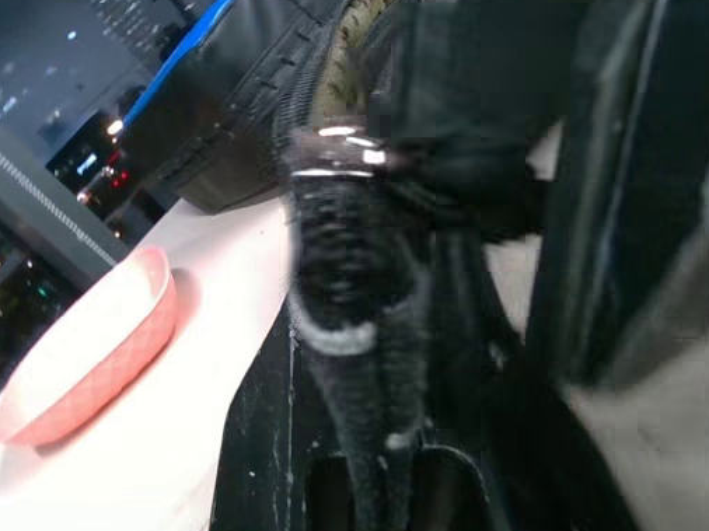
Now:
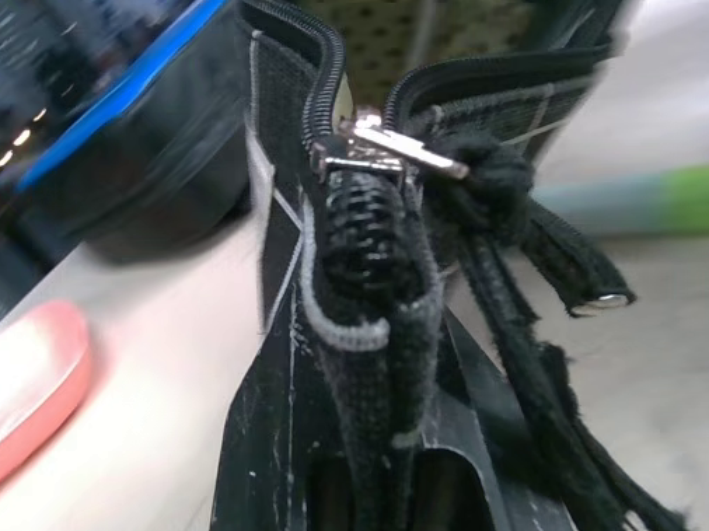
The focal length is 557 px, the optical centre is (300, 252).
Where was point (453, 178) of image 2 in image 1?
moved
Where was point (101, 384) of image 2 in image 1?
[189, 318]
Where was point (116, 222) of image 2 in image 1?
[206, 164]
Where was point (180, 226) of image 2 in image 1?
[264, 162]
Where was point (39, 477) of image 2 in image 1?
[130, 402]
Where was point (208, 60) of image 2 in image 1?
out of view
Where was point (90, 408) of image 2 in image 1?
[178, 340]
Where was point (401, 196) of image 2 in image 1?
on the gripper
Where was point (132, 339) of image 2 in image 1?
[220, 276]
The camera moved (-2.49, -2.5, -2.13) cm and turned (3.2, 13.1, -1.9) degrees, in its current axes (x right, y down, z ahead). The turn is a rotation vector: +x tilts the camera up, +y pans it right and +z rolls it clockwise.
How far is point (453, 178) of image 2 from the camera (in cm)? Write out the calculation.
Match in image 1: it moved, so can't triangulate
Estimated depth ~ 7.0 cm
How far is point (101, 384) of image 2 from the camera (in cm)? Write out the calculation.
Match in image 1: (189, 318)
Lens distortion: small
With the camera's turn undone = (189, 318) rotated by (-3.2, -13.1, 1.9) degrees = (43, 350)
Disparity in x = 43 - 101 = -58 px
Pixels from centre = 43 - 300 = -257 px
Depth = (focal length * move right - pixels from centre * move ahead) / disparity = (557 * (-2.49) - (-257) * (-2.13)) / (-58) = (-1386.93 - 547.41) / (-58) = -1934.34 / (-58) = 33.4 cm
